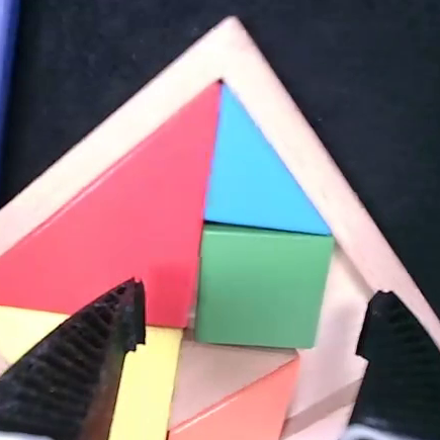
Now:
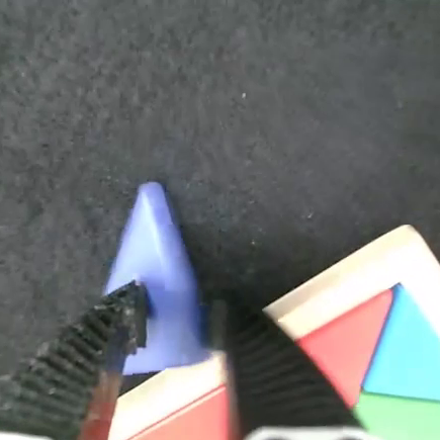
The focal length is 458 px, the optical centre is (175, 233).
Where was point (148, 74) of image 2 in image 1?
out of view
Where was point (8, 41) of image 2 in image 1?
out of view
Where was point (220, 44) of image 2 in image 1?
out of view
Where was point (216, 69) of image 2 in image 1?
out of view
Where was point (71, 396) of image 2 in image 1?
on the gripper
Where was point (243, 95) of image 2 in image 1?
out of view
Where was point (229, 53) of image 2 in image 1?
out of view
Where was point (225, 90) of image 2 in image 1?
out of view
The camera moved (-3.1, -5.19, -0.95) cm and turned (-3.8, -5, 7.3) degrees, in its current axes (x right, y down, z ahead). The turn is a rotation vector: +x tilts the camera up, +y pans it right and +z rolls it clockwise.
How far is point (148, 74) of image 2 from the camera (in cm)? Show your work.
Same point in image 1: out of view, so can't triangulate
Estimated depth: about 11.0 cm
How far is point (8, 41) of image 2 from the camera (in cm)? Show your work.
Same point in image 1: out of view, so can't triangulate
Estimated depth: about 10.8 cm
